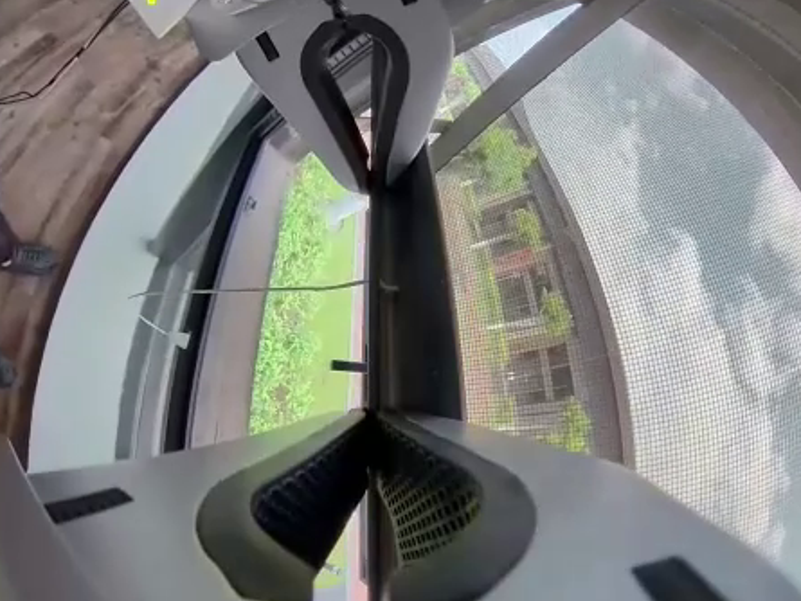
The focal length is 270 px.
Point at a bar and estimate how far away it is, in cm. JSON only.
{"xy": [416, 296], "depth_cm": 13.5}
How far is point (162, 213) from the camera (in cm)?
97.3
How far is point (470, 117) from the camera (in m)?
0.428
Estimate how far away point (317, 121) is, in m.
0.127
